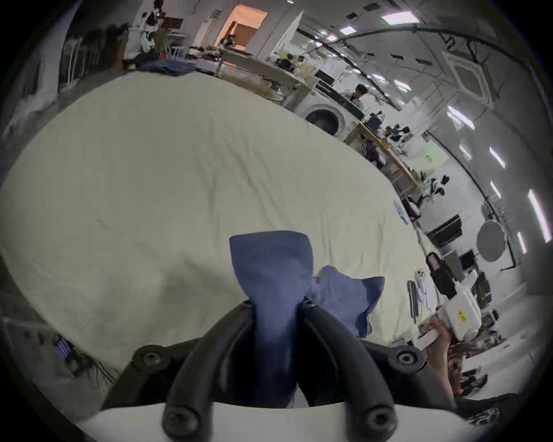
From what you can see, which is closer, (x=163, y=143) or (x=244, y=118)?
(x=163, y=143)

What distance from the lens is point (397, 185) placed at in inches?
165.86

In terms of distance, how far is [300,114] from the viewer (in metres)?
1.33

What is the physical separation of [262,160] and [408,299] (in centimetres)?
76.0

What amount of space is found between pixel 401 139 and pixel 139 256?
5151 mm

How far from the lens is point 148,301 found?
0.515ft

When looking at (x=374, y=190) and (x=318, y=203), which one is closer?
(x=318, y=203)

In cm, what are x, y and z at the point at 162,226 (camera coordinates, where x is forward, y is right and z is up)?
(21.5, -17.7, -0.8)

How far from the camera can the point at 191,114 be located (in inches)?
14.72

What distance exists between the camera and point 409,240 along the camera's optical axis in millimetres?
782

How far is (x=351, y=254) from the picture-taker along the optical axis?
1.391ft

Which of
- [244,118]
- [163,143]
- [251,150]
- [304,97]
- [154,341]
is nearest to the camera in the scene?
[154,341]

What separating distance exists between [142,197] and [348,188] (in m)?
0.67

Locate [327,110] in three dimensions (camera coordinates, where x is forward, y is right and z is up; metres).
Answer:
(1.276, 0.480, 1.045)

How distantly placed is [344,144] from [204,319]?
1.25 m

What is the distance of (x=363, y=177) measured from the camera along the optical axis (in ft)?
2.71

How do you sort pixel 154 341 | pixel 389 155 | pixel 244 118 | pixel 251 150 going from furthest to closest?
1. pixel 389 155
2. pixel 244 118
3. pixel 251 150
4. pixel 154 341

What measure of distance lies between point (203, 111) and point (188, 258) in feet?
1.50

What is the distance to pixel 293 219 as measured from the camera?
374mm

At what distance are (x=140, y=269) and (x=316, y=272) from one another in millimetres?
321

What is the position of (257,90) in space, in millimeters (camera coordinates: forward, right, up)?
(1326, -193, 1343)

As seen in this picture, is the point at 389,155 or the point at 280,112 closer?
the point at 280,112

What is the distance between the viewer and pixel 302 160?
54.2 centimetres
